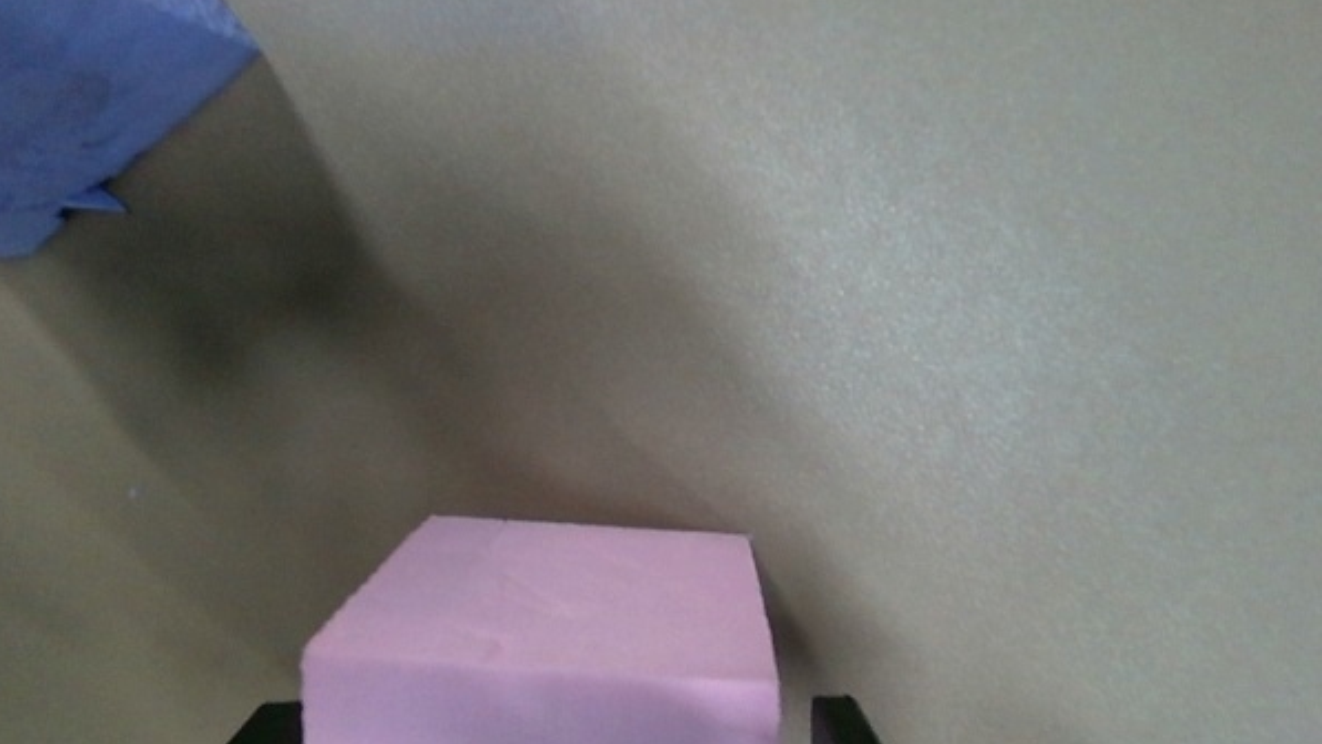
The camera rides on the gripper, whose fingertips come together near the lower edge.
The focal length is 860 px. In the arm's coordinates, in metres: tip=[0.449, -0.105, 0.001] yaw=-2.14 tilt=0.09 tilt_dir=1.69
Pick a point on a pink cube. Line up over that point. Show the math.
Pink cube: at (536, 718)
Where the gripper would land: (562, 714)
Gap right in the image: about 0.004 m
Gap up in the image: about 0.030 m
Image right, in the arm's axes = (cos(yaw), sin(yaw)) = (cos(-2.14), sin(-2.14)) = (-0.539, -0.842)
Image up, in the arm's axes = (-sin(yaw), cos(yaw)) = (0.842, -0.539)
Move = gap right * image right + gap up * image up = 0.004 * (-0.539, -0.842) + 0.030 * (0.842, -0.539) = (0.023, -0.020) m
Target = tip + move = (0.449, -0.105) + (0.023, -0.020) = (0.472, -0.125) m
Length of the move = sqrt(0.023^2 + (-0.020)^2) = 0.030 m
Already lined up (within 0.02 m)? 0.030 >= 0.02, so no
